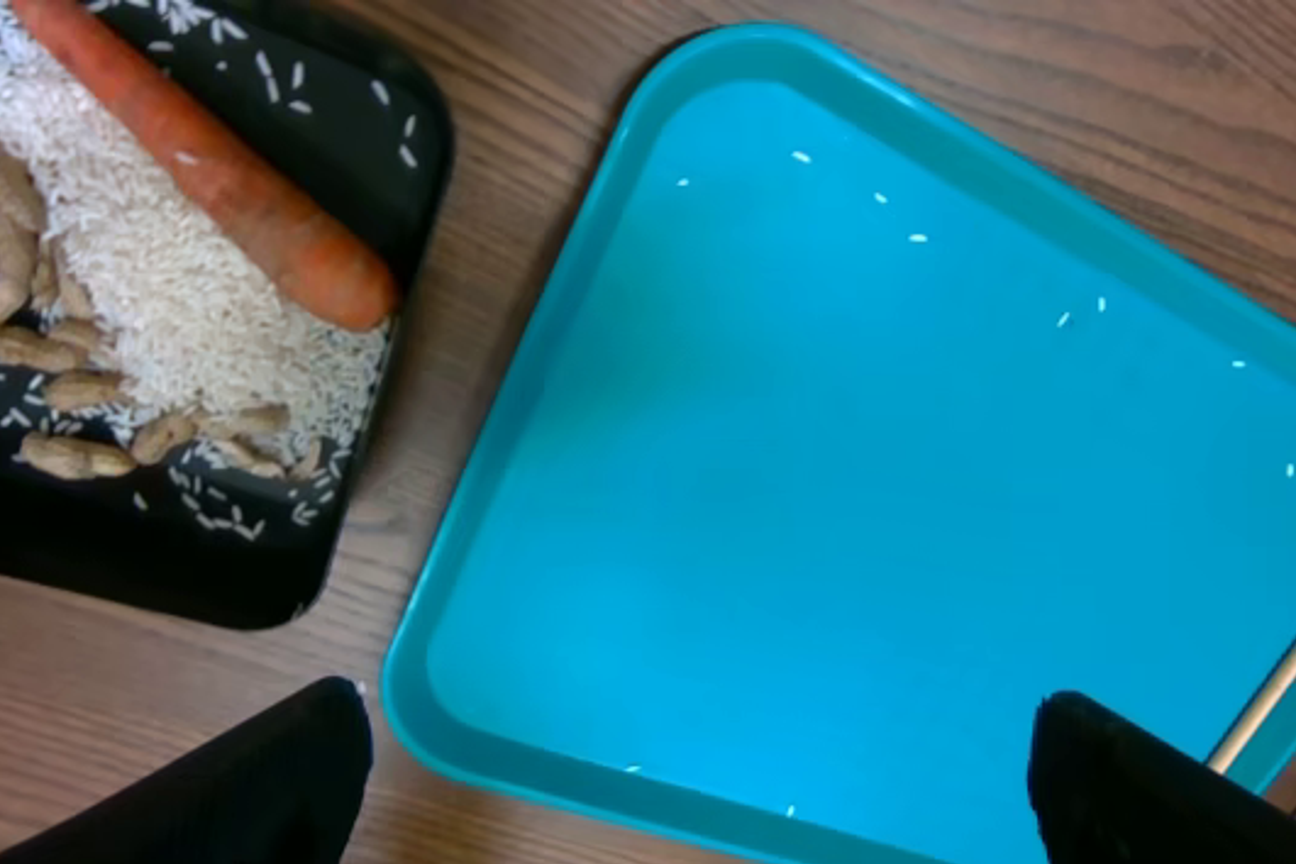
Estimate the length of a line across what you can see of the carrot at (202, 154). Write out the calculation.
Real size ≈ 2.1 cm
Edge pixels: (177, 184), (225, 128)
Size in pixels = √((225 - 177)² + (184 - 128)²) = 74 px
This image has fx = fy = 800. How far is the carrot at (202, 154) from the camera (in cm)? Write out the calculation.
Distance from the camera = focal length · real size / size in pixels = 800 · 2.1 / 74 = 22.7 cm
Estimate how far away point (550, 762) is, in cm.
33.4
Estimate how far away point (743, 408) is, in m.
0.298
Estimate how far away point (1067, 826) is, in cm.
8.6
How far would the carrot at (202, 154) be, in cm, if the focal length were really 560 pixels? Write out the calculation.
Distance from the camera = focal length · real size / size in pixels = 560 · 2.1 / 74 = 15.9 cm
